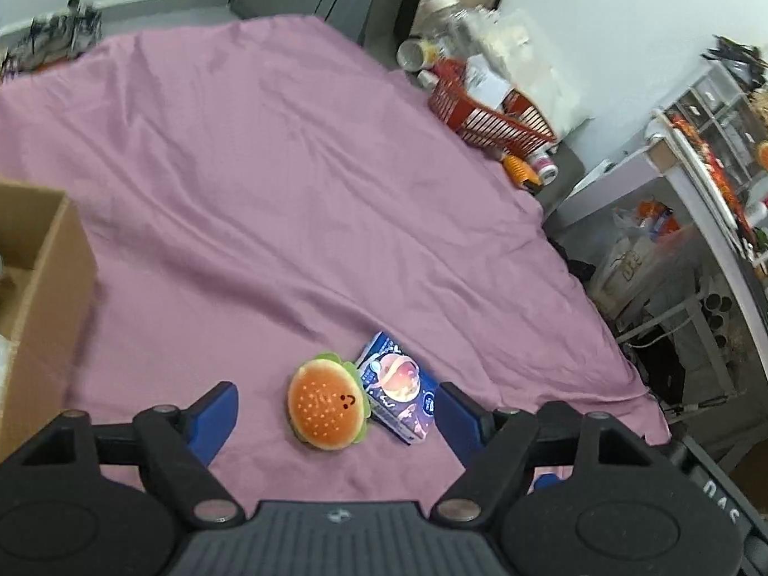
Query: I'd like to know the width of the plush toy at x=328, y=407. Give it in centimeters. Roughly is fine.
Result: approx. 5 cm
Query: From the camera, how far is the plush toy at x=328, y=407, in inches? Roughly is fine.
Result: approx. 10 in
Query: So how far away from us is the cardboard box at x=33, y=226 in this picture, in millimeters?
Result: approx. 199 mm
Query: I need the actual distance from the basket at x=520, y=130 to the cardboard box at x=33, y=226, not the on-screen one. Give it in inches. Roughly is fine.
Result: approx. 24 in
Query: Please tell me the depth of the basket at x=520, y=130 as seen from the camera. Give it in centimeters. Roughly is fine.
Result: approx. 55 cm
